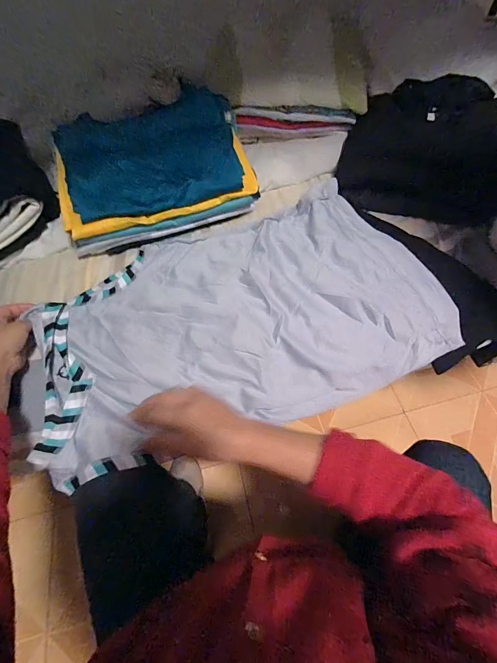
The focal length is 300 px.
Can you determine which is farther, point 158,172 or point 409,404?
point 409,404

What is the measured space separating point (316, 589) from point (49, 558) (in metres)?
0.810

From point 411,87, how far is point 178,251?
25.31 inches

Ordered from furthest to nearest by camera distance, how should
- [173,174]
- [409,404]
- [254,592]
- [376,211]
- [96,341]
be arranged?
[409,404], [376,211], [173,174], [96,341], [254,592]

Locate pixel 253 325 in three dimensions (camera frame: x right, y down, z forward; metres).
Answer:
(0.007, -0.009, 0.484)

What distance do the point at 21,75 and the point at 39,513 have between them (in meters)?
0.977

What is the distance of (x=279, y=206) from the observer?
63.4cm

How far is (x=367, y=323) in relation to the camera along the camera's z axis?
48.1 cm

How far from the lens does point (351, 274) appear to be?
1.712ft

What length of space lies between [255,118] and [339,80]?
0.185 meters

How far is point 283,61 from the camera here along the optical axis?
24.29 inches

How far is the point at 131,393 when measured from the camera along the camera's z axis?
46.3 centimetres

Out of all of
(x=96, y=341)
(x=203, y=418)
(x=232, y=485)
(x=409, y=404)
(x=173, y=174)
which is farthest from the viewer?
(x=409, y=404)

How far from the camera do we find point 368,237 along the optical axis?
55.9cm

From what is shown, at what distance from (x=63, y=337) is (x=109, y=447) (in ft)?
0.635

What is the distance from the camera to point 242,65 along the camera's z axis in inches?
24.25

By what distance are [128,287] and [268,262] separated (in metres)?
0.255

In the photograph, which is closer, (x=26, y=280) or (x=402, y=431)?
(x=26, y=280)

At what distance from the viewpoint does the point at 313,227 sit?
580mm

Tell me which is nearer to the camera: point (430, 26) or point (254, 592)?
point (254, 592)

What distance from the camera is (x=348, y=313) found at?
1.608 feet

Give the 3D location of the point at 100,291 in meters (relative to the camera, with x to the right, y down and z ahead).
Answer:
(-0.266, -0.072, 0.535)

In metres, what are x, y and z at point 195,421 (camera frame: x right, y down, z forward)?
(-0.058, 0.098, 0.327)
